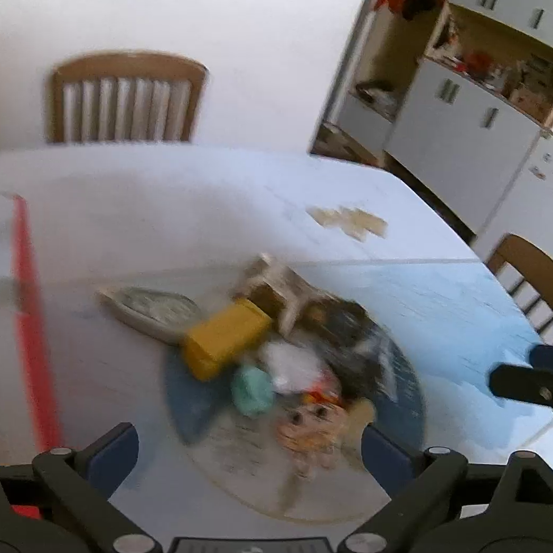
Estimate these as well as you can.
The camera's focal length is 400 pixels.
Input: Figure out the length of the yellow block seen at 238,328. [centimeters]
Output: Probably 7.6 centimetres.
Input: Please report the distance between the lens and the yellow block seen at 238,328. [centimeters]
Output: 31.4 centimetres.
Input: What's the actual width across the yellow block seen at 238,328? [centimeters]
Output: Somewhere near 3.6 centimetres.
